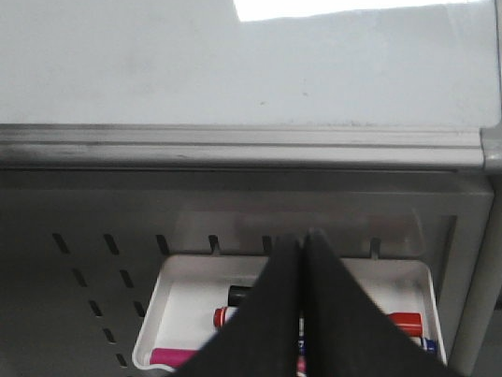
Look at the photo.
Query: Along the approach direction, how far must the gripper still advance to reach the marker tray at (187,293)?
(A) 11.6 centimetres
(B) 18.6 centimetres
(C) 29.9 centimetres
(D) 7.2 centimetres
Result: B
Query: Which way and how far, horizontally and vertically, to line the fingers up with the marker tray at (187,293)?
(A) 8.5 centimetres left, then 15.6 centimetres down
(B) 8.5 centimetres right, then 15.6 centimetres up
(C) 8.5 centimetres left, then 15.6 centimetres up
(D) 8.5 centimetres right, then 15.6 centimetres down
Result: A
